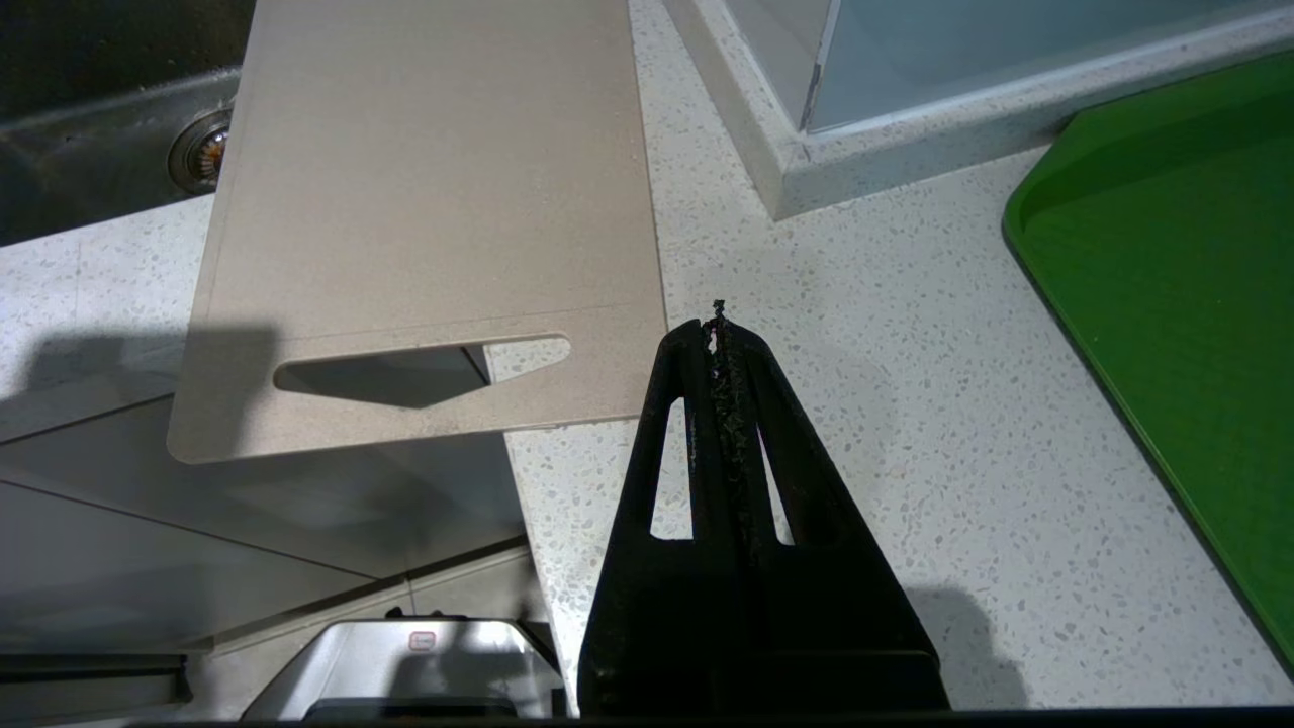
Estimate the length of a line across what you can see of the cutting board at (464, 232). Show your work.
Real size ≈ 26.0 cm
Endpoints: (208, 232), (655, 232)
Size in the image = 655 - 208 = 447 px
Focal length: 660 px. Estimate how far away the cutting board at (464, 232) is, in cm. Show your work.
Distance from the camera = focal length * real size / size in the image = 660 * 26.0 / 447 = 38.4 cm
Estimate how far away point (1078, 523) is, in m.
0.307
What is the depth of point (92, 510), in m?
0.468
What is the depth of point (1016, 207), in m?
0.365
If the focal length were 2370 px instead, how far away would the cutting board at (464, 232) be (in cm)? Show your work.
Distance from the camera = focal length * real size / size in the image = 2370 * 26.0 / 447 = 137.9 cm
